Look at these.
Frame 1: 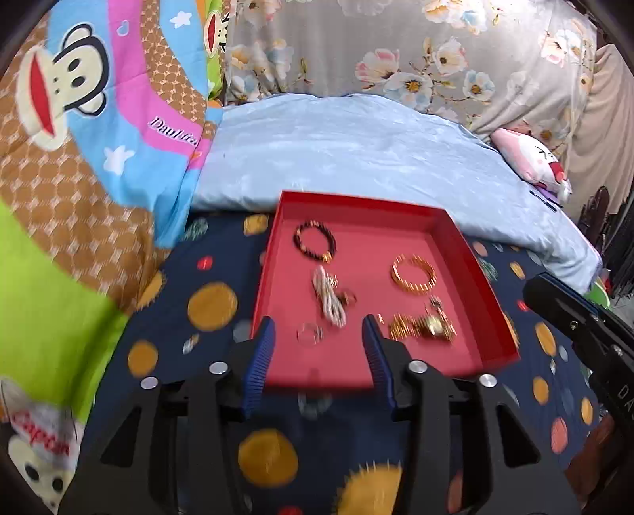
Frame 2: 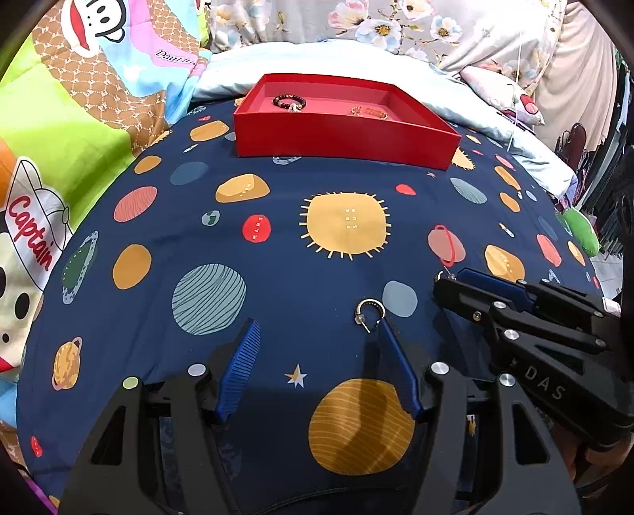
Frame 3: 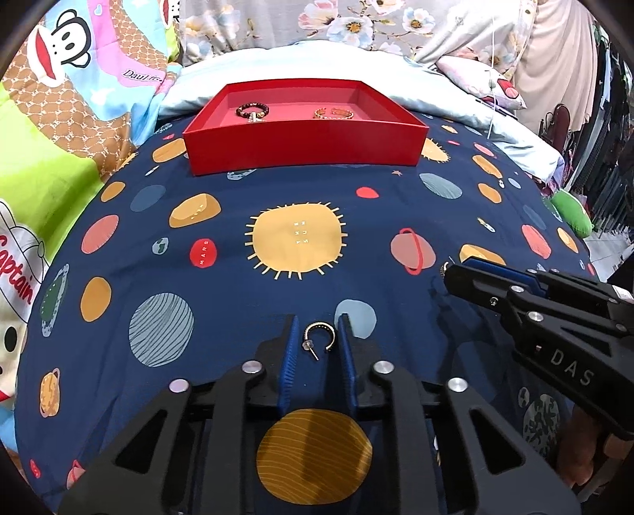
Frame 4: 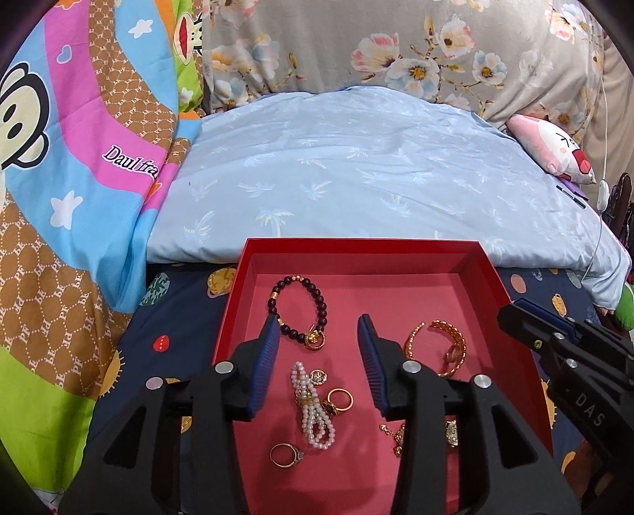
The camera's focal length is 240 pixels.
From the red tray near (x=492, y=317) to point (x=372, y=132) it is 48.2cm.
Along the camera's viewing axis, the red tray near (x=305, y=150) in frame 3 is 21.3cm out.
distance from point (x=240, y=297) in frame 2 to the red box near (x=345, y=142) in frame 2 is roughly 17.6cm
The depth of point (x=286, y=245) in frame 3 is 16.2cm.
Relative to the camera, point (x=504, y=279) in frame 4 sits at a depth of 24.2cm.
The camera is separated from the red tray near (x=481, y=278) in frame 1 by 23.3cm.
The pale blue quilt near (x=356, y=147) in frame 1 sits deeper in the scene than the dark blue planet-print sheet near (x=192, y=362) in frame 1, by 31.7cm.
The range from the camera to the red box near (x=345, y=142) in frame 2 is 22.0cm.
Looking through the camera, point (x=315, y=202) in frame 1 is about 32.0cm away.
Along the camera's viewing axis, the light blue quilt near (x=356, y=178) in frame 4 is 33.1cm out.
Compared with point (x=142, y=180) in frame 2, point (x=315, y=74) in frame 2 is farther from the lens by 13.8cm.
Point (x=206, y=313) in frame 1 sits 22.4cm from the camera.
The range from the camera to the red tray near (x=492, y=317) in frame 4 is 18.4cm.
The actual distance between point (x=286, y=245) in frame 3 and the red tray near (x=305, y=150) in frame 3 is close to 10.5cm.
